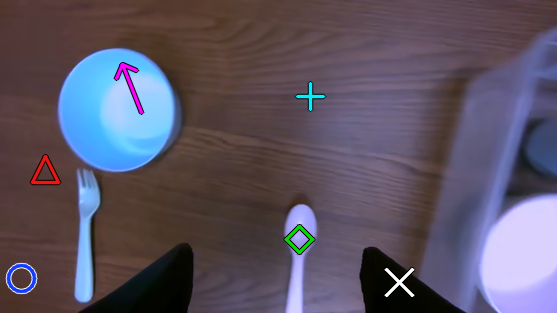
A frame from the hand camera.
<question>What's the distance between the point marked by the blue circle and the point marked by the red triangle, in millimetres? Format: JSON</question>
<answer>{"value_mm": 139}</answer>
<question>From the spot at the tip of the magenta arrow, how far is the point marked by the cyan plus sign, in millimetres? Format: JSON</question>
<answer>{"value_mm": 203}</answer>
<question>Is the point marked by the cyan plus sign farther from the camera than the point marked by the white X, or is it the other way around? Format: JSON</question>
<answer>{"value": "point marked by the cyan plus sign"}</answer>
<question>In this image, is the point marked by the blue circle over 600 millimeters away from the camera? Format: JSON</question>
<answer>{"value": false}</answer>
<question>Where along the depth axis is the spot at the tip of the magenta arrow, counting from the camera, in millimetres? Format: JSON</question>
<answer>{"value_mm": 300}</answer>
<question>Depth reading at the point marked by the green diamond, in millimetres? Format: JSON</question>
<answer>{"value_mm": 303}</answer>
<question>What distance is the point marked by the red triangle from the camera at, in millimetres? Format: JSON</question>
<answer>{"value_mm": 333}</answer>
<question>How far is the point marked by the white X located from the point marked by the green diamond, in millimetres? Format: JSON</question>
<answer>{"value_mm": 242}</answer>
